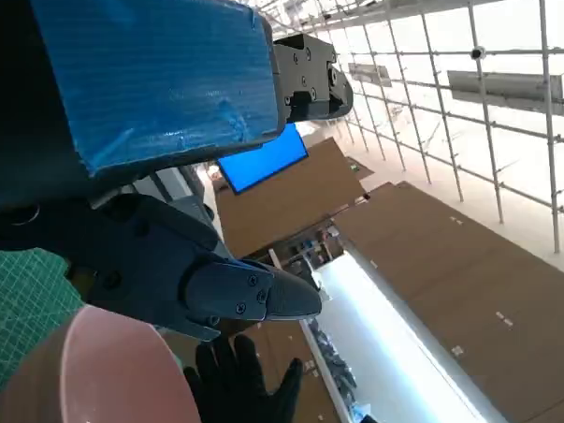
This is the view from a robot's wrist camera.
<question>am i right that point 310,242 is further from camera than the blue screen located at 265,158</question>
<answer>Yes.</answer>
<question>how much farther is point 464,201 compared to point 397,292
Use a full sentence.</question>
<answer>The camera's distance to point 464,201 is greater than its distance to point 397,292 by 0.94 m.</answer>
<question>What's the camera depth reading for point 537,371? Use a full sentence.</question>
<answer>Seen from the camera, point 537,371 lies at a depth of 1.77 m.</answer>
